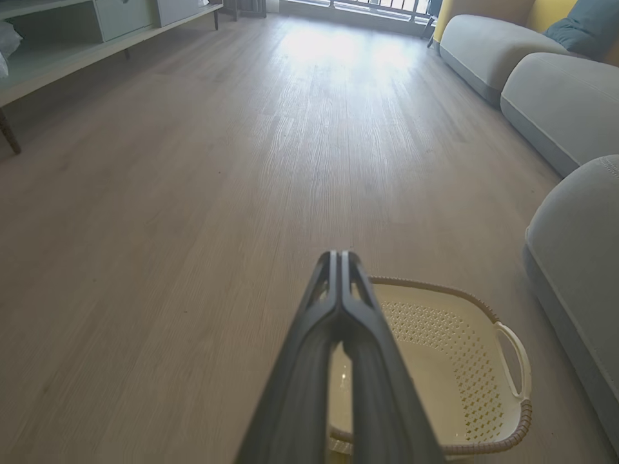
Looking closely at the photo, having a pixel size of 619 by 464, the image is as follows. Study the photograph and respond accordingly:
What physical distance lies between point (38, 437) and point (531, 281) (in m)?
0.900

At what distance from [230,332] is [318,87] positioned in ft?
4.487

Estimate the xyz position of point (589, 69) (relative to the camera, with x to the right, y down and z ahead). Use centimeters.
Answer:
(108.4, -63.5, 106.1)

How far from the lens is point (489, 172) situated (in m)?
1.095

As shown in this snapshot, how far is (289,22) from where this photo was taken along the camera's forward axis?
2.775 m

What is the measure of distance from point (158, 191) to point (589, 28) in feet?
6.915

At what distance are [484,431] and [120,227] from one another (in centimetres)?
81.3

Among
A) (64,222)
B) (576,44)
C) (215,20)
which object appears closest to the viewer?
(64,222)

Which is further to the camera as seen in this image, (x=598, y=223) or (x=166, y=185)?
(x=166, y=185)

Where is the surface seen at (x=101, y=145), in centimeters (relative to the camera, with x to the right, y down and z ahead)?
(-63.1, -26.5, 101.9)

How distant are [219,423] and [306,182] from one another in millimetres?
646

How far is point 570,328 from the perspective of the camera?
1.690ft

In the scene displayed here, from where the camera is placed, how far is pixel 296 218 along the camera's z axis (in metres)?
0.829

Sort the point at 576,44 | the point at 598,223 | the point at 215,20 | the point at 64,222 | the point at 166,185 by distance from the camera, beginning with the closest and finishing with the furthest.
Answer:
the point at 598,223
the point at 64,222
the point at 166,185
the point at 576,44
the point at 215,20

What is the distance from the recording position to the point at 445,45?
7.286 ft

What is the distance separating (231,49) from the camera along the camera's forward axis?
192.3 centimetres

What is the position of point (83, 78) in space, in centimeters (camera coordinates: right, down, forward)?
(-94.6, -64.4, 138.6)

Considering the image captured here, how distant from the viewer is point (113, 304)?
0.623 metres

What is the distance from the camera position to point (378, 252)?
0.758 meters

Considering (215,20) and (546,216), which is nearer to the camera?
(546,216)

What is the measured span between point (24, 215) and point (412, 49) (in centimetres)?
274.9

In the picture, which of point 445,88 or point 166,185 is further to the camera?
point 445,88

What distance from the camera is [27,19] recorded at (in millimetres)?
1118
